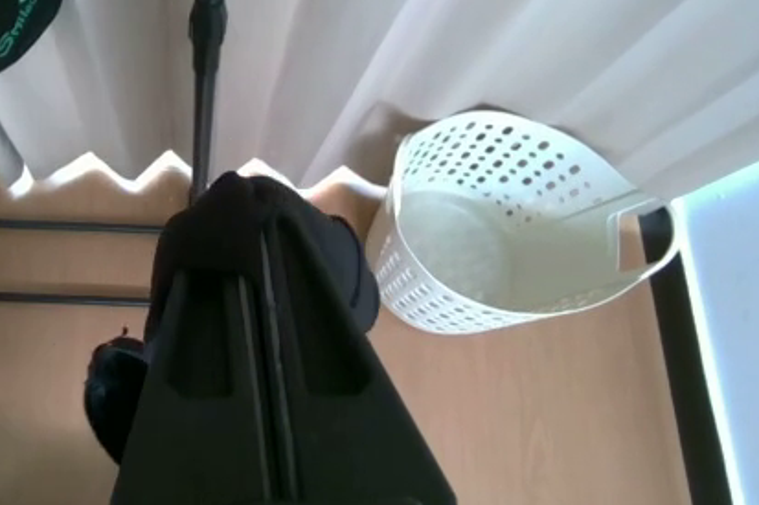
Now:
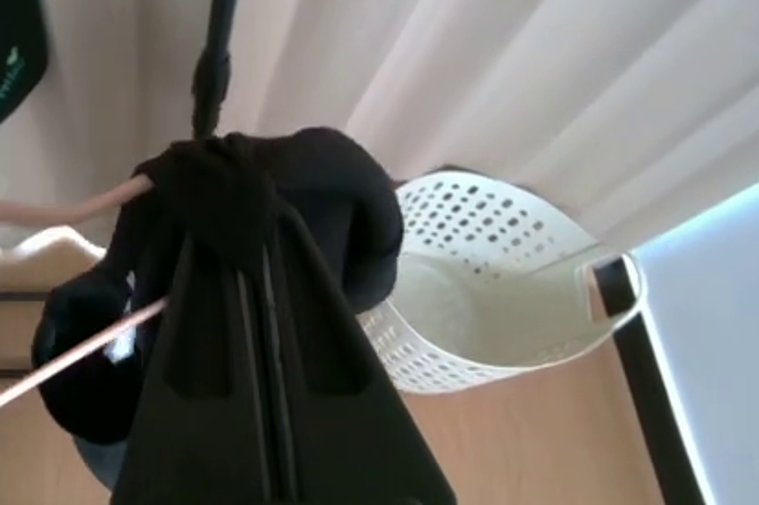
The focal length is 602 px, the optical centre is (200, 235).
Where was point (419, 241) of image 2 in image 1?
[451, 181]
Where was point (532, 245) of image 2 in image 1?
[566, 189]
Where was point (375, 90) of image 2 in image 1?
[399, 27]
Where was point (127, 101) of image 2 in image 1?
[148, 36]
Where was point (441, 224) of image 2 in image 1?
[474, 165]
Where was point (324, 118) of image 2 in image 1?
[348, 56]
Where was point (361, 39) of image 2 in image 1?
out of view
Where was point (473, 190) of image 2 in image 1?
[508, 130]
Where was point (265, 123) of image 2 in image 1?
[289, 62]
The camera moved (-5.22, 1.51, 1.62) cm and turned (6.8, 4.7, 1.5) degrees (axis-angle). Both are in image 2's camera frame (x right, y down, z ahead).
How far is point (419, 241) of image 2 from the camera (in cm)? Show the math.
Match in image 1: (451, 181)
Lens distortion: small
Corrected for the turn = (451, 181) rotated by (-6.8, -4.7, -1.5) degrees = (393, 247)
Parallax in x = 393 - 419 = -26 px
Pixels from centre = 393 - 200 = 193 px
Depth = (focal length * move right - pixels from centre * move ahead) / parallax = (602 * (-5.22) - 193 * 1.62) / (-26) = (-3142.44 - 312.66) / (-26) = -3455.1 / (-26) = 132.9 cm
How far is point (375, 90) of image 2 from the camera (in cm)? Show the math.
Match in image 1: (399, 27)
Lens distortion: small
Corrected for the turn = (399, 27) rotated by (-6.8, -4.7, -1.5) degrees = (336, 104)
Parallax in x = 336 - 375 = -39 px
Pixels from centre = 336 - 200 = 136 px
Depth = (focal length * move right - pixels from centre * move ahead) / parallax = (602 * (-5.22) - 136 * 1.62) / (-39) = (-3142.44 - 220.32) / (-39) = -3362.76 / (-39) = 86.2 cm
